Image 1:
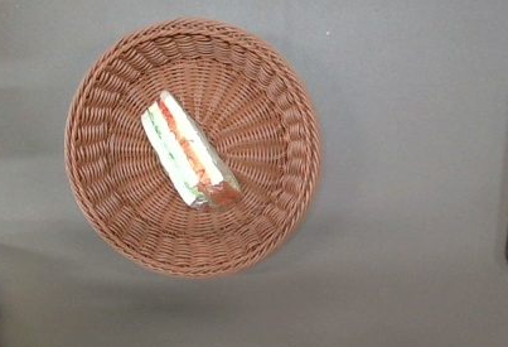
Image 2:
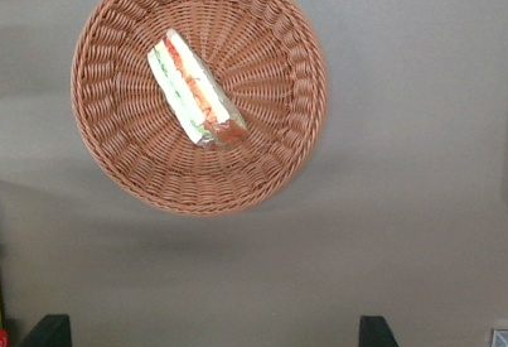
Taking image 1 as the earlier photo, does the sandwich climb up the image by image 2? yes
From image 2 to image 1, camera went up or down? up
